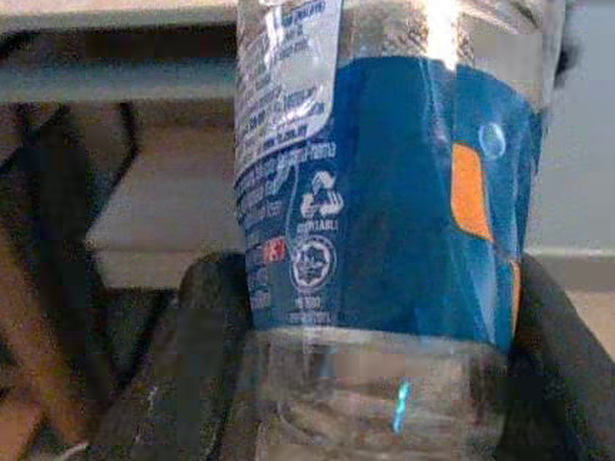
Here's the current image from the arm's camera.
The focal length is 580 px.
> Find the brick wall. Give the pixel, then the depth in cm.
No brick wall in this image.
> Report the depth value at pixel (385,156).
6.6 centimetres.
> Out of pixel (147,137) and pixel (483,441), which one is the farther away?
Pixel (147,137).
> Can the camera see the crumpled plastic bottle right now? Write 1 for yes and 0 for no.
1
